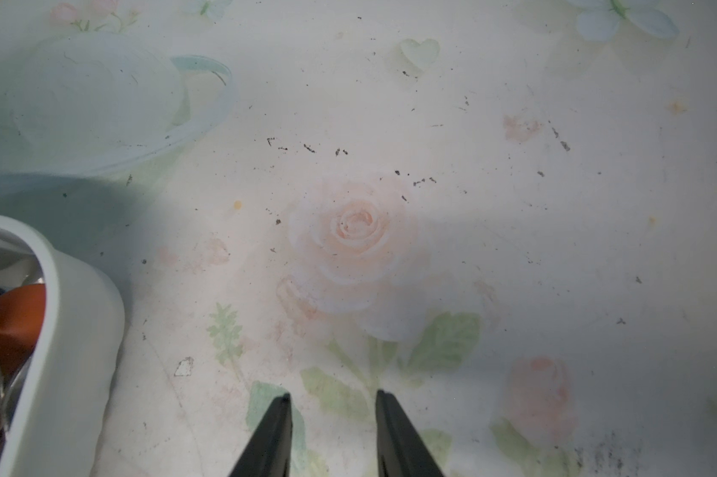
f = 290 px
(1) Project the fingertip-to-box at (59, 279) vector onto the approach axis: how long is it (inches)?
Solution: 1.8 inches
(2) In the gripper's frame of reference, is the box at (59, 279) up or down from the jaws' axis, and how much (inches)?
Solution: up by 0.6 inches
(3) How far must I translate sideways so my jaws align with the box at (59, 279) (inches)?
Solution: left by 4.8 inches
